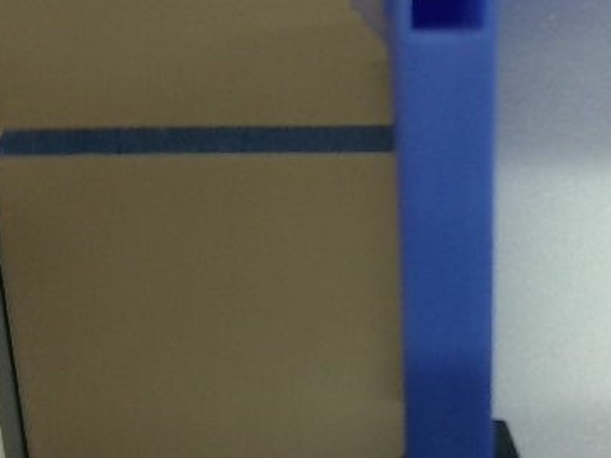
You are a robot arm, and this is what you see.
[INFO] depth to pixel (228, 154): 288 mm
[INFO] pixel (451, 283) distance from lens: 102 mm
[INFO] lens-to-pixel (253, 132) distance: 284 mm
